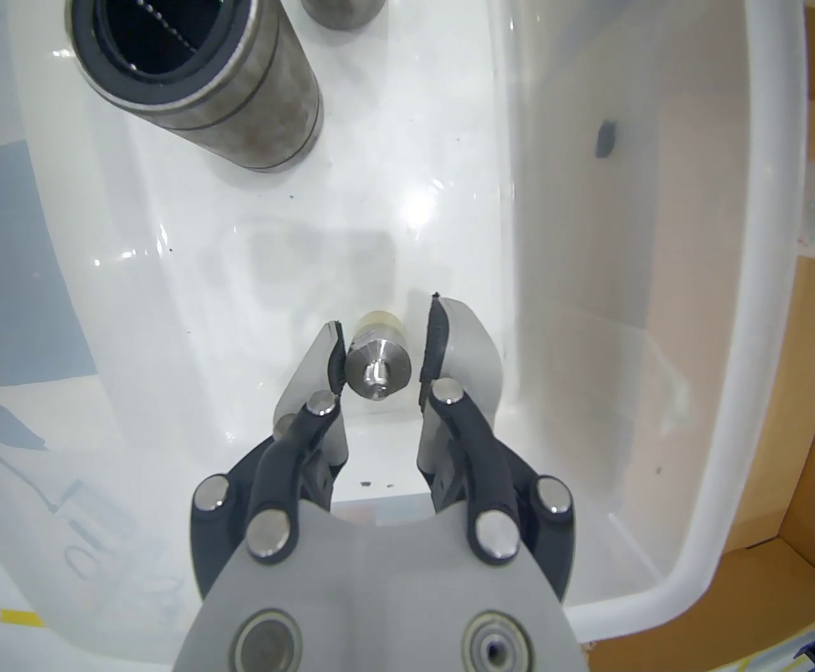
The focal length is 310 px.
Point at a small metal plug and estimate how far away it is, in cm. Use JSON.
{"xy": [375, 368], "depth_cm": 10.7}
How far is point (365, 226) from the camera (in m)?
0.141
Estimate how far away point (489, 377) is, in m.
0.102
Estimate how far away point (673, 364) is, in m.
0.071
